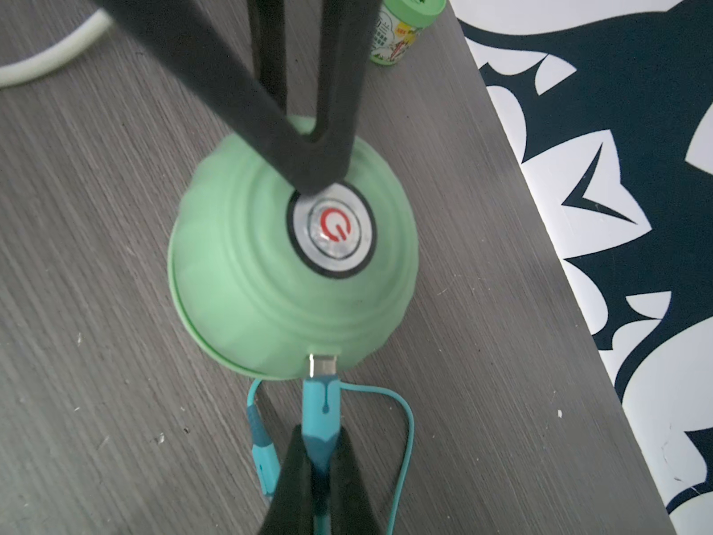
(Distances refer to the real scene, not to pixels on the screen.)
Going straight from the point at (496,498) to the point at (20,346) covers 12.7in.
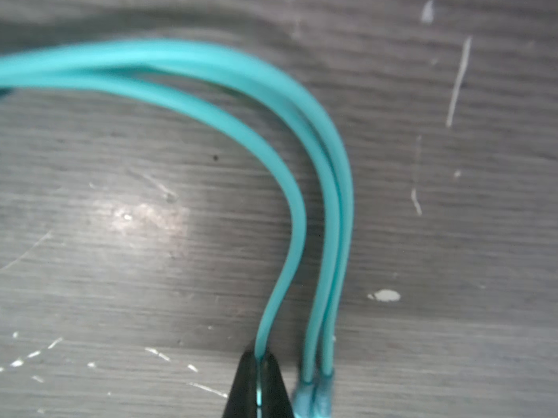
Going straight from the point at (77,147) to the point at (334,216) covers 2.5in.
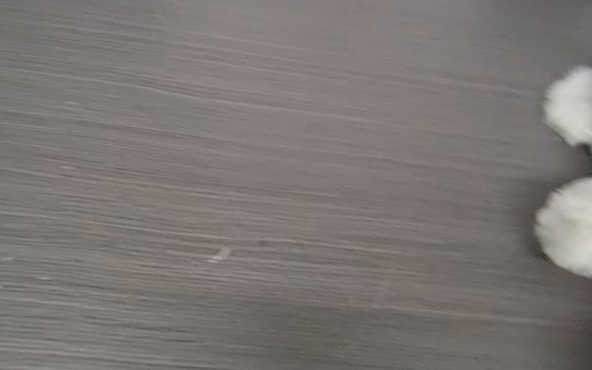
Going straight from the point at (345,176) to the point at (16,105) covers 8.2in.
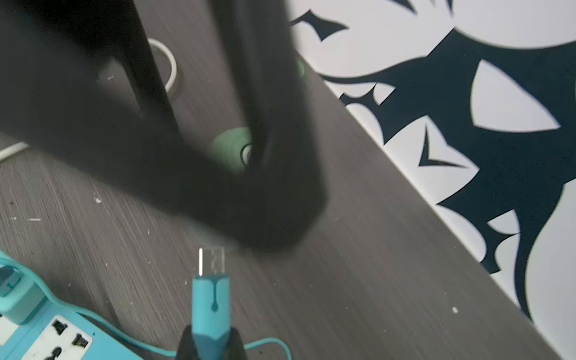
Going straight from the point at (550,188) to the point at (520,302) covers 6.1in.
